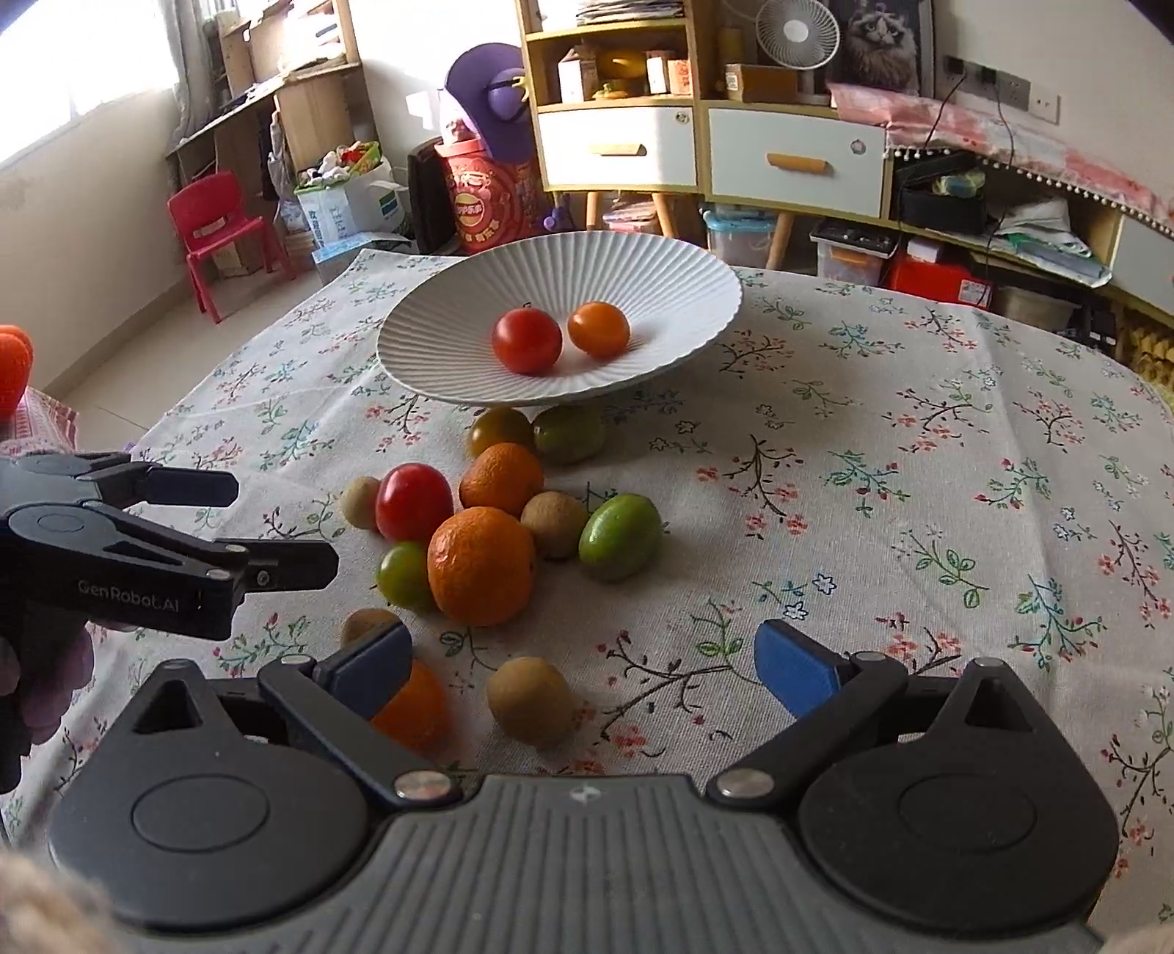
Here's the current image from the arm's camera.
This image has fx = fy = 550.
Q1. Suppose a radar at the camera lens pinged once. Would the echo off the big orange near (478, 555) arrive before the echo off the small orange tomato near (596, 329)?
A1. yes

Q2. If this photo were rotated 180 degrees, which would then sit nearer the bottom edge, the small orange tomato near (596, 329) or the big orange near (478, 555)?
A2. the small orange tomato

